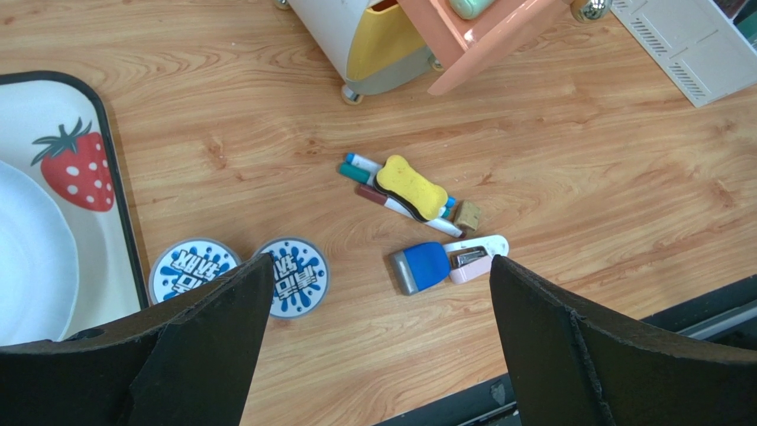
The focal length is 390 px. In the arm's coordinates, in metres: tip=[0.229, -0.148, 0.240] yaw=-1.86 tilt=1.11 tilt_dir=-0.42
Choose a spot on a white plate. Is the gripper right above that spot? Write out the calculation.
White plate: at (38, 244)
Going straight down, the gripper lands at: (332, 283)
Gap right in the picture ≈ -0.218 m
Gap up in the picture ≈ 0.026 m
Picture right, in the arm's axes = (cos(yaw), sin(yaw)) = (cos(-1.86), sin(-1.86)) = (-0.285, -0.958)
Picture up, in the arm's axes = (-sin(yaw), cos(yaw)) = (0.958, -0.285)
Move = gap right * picture right + gap up * picture up = -0.218 * (-0.285, -0.958) + 0.026 * (0.958, -0.285) = (0.087, 0.201) m
Goal = tip + move = (0.229, -0.148) + (0.087, 0.201) = (0.316, 0.053) m
Distance to move = sqrt(0.087^2 + 0.201^2) = 0.219 m
Lined up (within 0.02 m)? 0.219 >= 0.02, so no
